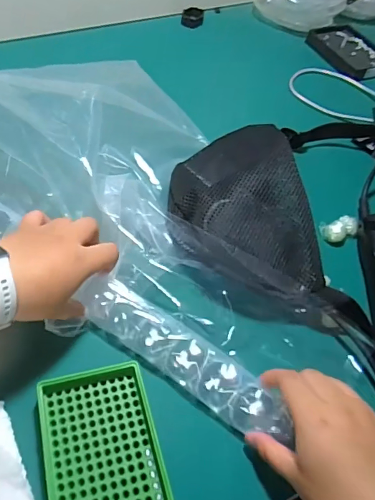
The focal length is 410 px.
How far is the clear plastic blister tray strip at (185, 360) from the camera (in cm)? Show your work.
Edge pixels: (84, 283), (294, 440)
Real size ≈ 24.0 cm
Size in pixels = sqrt((294 - 84)^2 + (440 - 283)^2) = 262 px
Distance = focal length * real size / size in pixels = 410 * 24.0 / 262 = 37.6 cm
